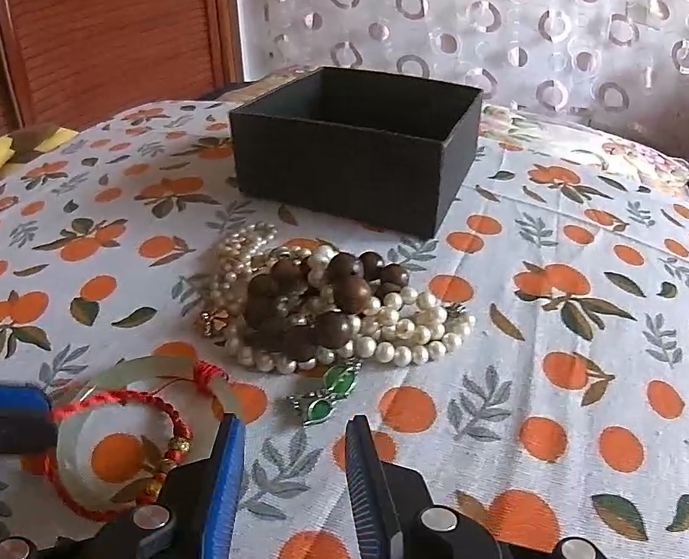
Estimate the distance from the camera to the surface at column 514, row 183. No need to be exact. Say it as you would aloud.
twelve inches

Can you tell how far the surface at column 544, row 209 is from the camera? No need to be exact. Say it as you would aloud.
eleven inches

Between the surface at column 206, row 28 and the surface at column 391, row 14, which is nearer the lens?
the surface at column 206, row 28

Camera distance of the surface at column 405, row 512? No need to be exact. Say it as you would aloud.
three inches

depth of the surface at column 150, row 247
No need to be exact. Say it as you would aloud.
ten inches

Judging from the image, how far is the surface at column 544, row 209 from the surface at column 405, row 512? No need to be exact. Say it as you would aloud.
ten inches

